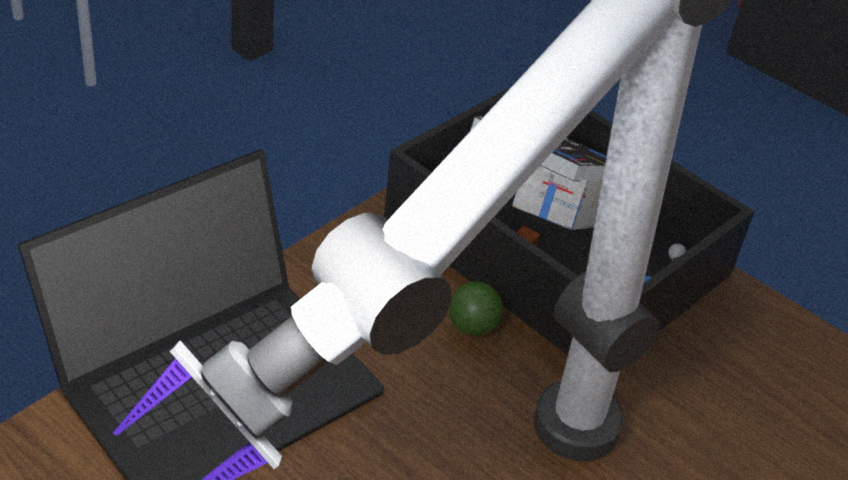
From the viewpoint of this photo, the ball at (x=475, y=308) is 1.5 m away.
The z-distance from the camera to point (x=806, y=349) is 1.6 m.
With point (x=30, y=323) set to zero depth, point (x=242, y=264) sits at -1.0 m.
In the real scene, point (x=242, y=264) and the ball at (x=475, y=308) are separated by 0.3 m, point to point.
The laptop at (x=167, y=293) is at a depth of 1.5 m.
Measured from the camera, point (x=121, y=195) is 2.9 m away.
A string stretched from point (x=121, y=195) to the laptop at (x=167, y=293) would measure 1.5 m.
